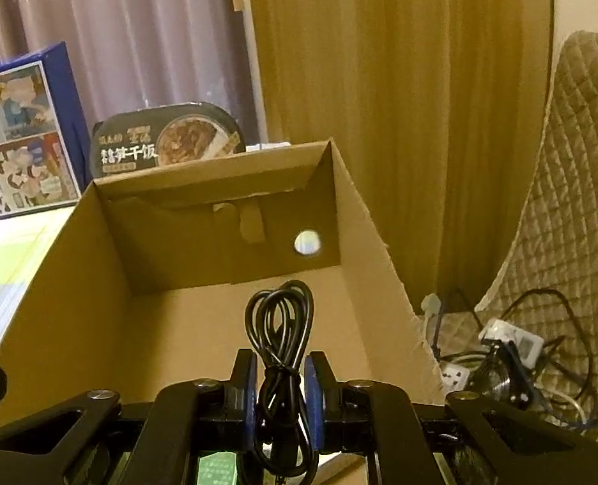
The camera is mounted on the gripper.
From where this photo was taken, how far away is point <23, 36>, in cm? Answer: 126.0 centimeters.
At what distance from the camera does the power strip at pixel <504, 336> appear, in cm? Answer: 66.7 centimeters.
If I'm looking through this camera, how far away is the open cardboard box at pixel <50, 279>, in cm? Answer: 28.9 centimeters.
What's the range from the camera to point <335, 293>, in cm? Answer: 42.9 centimeters.
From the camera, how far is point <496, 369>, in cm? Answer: 64.2 centimeters.
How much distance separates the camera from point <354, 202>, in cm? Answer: 32.6 centimeters.
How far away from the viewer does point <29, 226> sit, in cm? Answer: 60.0 centimeters.
